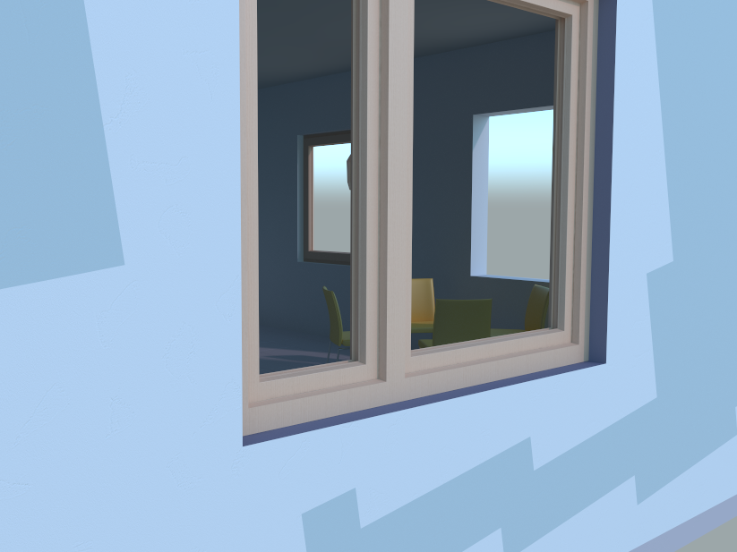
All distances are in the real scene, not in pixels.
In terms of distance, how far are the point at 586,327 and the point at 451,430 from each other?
0.79 meters

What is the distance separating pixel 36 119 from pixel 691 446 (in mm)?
2780

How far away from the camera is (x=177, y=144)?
61.8 inches

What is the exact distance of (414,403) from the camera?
6.99ft

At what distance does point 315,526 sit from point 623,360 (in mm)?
1400

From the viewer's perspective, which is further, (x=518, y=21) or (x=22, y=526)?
(x=518, y=21)

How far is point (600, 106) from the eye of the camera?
2.69 m

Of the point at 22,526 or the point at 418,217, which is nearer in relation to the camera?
the point at 22,526

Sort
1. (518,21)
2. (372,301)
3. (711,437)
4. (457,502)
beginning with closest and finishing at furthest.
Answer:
(372,301) < (457,502) < (711,437) < (518,21)

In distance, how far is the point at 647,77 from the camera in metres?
2.79

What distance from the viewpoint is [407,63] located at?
2.09 metres

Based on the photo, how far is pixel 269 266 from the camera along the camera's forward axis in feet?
27.3

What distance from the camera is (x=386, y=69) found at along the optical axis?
6.71 feet

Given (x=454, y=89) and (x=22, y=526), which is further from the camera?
(x=454, y=89)

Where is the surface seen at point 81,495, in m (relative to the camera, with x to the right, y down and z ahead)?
(-0.54, 0.41, 1.48)

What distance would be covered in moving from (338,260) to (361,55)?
559cm

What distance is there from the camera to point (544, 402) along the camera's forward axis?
249cm

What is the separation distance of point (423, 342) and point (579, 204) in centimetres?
258

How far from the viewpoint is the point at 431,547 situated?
2174 mm

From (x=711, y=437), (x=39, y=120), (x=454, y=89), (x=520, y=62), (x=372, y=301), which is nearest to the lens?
(x=39, y=120)

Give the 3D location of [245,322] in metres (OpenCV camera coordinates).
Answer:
(-0.28, 0.11, 1.79)

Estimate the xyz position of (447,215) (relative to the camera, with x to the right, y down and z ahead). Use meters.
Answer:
(0.64, -0.49, 6.49)

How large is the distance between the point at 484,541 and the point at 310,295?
5.63m
